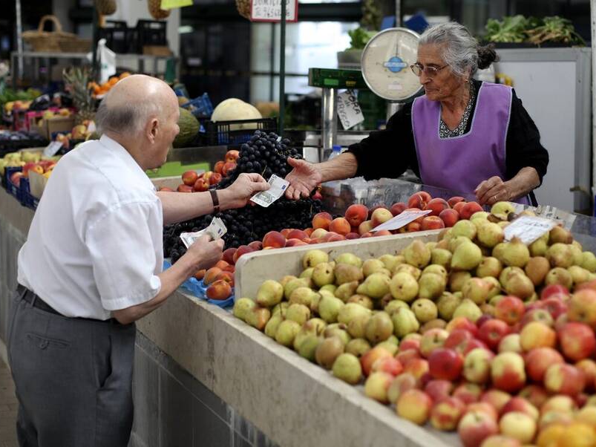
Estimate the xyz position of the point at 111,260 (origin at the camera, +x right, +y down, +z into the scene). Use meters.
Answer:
(-0.51, 0.10, 2.40)

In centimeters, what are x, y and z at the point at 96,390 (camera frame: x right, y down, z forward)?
(-62, 51, 268)

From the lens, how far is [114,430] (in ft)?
8.99

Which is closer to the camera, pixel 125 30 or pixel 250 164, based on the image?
pixel 250 164

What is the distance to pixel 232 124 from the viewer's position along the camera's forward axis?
17.3 ft

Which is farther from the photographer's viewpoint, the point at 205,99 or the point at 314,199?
the point at 205,99

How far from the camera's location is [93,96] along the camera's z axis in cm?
689

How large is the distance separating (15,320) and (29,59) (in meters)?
9.89

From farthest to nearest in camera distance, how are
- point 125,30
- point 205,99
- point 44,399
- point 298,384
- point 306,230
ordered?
point 125,30
point 205,99
point 306,230
point 44,399
point 298,384

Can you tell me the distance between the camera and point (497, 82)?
5815mm

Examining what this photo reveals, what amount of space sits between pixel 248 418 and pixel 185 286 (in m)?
0.65

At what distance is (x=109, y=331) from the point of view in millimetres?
2656

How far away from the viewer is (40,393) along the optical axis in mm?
2634

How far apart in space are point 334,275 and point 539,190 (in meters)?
3.54

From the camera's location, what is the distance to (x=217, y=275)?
9.47 ft

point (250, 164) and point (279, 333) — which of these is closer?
point (279, 333)

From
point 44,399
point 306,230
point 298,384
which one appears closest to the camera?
point 298,384

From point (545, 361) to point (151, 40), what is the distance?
848 cm

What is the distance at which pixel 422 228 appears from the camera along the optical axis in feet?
9.75

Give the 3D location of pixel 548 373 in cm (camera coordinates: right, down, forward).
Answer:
(50, 30, 174)

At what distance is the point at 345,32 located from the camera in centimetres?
1267

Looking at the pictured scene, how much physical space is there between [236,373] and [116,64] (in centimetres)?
777

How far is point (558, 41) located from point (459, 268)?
3935 mm
